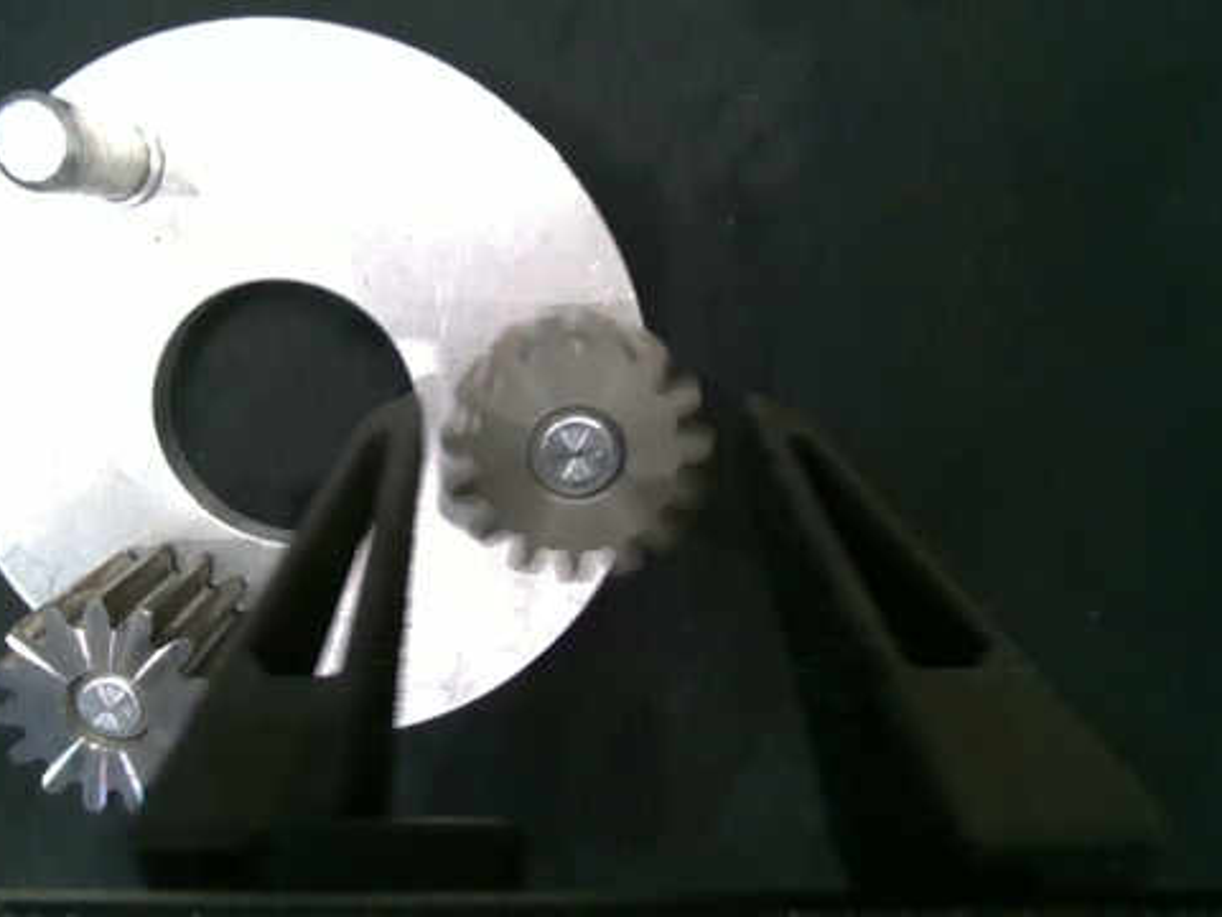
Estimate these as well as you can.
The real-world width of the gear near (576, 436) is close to 37 millimeters.
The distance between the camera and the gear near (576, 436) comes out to 122 millimeters.
